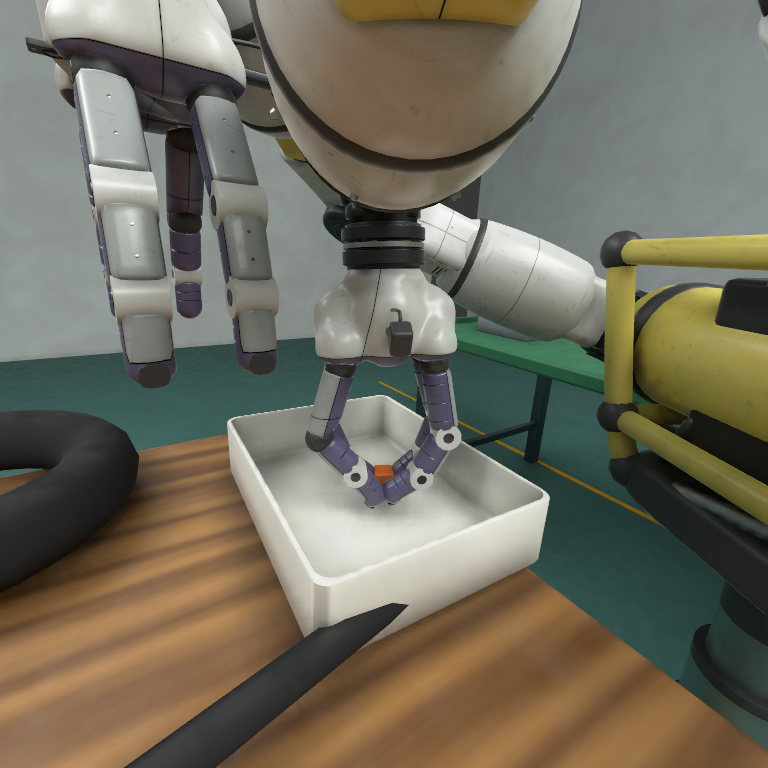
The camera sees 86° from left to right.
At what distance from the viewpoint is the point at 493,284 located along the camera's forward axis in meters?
0.664

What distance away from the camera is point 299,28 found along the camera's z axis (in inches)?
5.85

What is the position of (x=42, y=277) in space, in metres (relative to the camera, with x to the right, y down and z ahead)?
(-3.230, -1.007, 3.866)

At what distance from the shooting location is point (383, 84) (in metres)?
0.151

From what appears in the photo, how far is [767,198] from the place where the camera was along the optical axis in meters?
3.074

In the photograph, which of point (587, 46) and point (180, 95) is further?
point (587, 46)

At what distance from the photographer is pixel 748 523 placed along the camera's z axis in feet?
1.321

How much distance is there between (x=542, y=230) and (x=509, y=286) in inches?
180.73

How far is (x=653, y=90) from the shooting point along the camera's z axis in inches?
141.15

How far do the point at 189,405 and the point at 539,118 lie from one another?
4654 millimetres

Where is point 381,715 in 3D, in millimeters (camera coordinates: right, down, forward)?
(-2, 216, 266)

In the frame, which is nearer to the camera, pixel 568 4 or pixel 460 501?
pixel 568 4

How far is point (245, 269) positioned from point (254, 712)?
253 millimetres

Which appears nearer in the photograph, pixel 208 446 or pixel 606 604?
pixel 208 446

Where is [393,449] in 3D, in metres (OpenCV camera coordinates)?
(0.014, 0.098, 0.610)

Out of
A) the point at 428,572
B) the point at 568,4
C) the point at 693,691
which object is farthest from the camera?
the point at 693,691

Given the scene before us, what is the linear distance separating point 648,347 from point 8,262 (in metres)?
5.022

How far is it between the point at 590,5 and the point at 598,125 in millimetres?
1106

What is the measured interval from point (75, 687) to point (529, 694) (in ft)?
1.011

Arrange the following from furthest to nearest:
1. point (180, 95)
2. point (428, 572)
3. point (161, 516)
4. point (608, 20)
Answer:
1. point (608, 20)
2. point (161, 516)
3. point (428, 572)
4. point (180, 95)

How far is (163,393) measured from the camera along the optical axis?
3.247 m

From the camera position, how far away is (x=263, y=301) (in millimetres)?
244

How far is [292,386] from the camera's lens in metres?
3.549
